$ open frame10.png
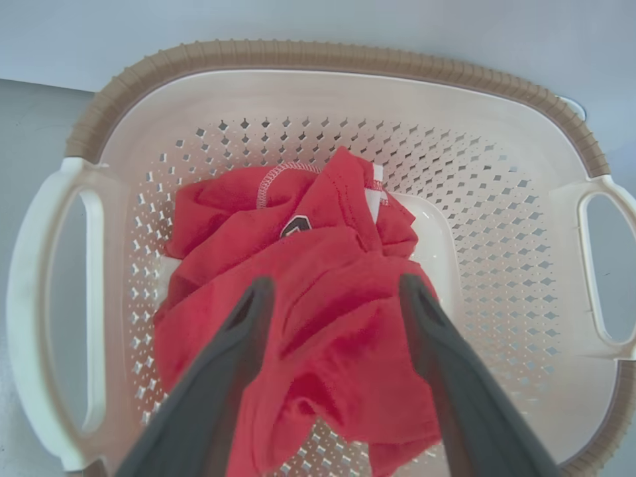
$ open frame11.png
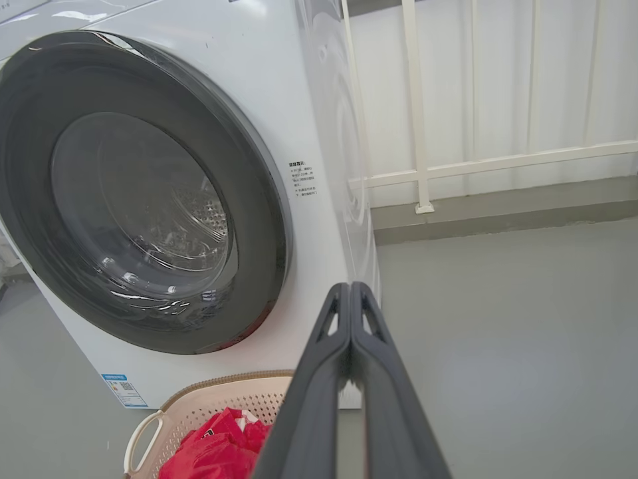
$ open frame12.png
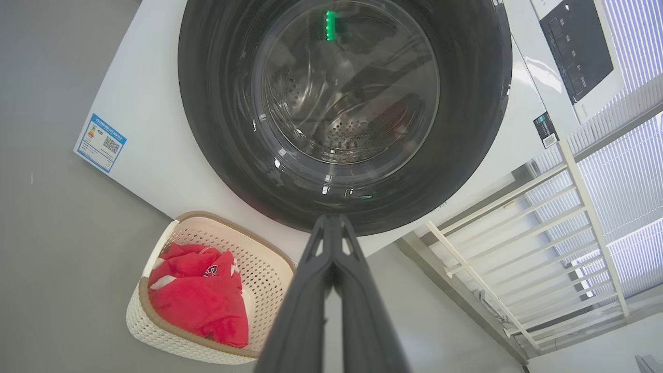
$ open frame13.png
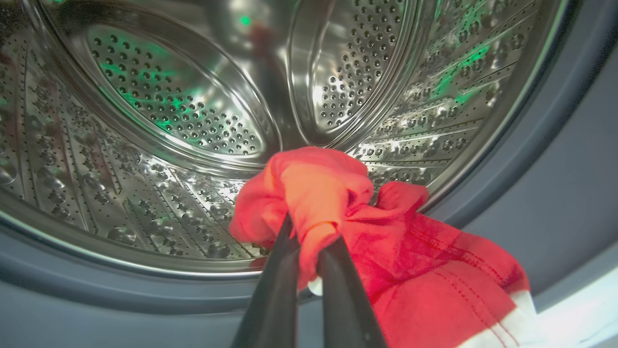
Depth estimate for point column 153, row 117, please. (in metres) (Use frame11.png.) 0.409
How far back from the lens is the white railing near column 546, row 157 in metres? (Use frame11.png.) 1.076
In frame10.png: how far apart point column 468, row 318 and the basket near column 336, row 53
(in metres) 0.207
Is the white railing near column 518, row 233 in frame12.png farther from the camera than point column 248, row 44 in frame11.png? yep
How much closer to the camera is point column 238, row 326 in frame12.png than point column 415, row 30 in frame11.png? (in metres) 0.600
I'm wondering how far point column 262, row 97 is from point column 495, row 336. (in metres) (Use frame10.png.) 0.217
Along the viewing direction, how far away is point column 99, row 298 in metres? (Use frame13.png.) 0.158
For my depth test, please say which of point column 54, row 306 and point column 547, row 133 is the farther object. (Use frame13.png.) point column 547, row 133
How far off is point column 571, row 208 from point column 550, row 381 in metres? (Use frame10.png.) 0.104
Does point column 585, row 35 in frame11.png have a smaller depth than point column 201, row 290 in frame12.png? nope
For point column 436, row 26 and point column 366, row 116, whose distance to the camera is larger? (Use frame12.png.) point column 366, row 116
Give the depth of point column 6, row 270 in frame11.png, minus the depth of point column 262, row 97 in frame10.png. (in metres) 1.380
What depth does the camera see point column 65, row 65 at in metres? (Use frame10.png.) 0.186
